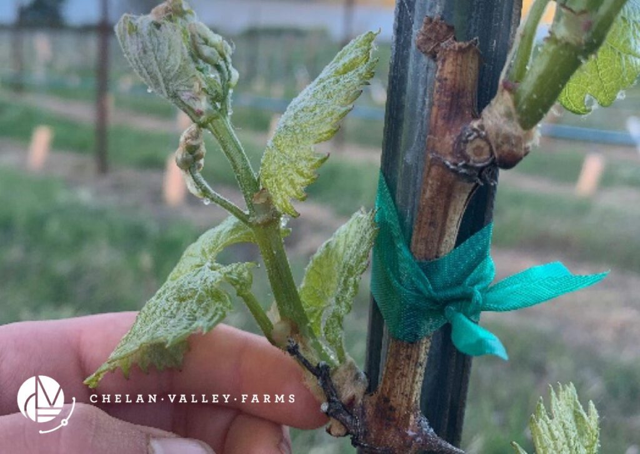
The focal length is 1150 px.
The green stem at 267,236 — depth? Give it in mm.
233
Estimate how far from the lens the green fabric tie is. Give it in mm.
224
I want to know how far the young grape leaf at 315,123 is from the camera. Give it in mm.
226
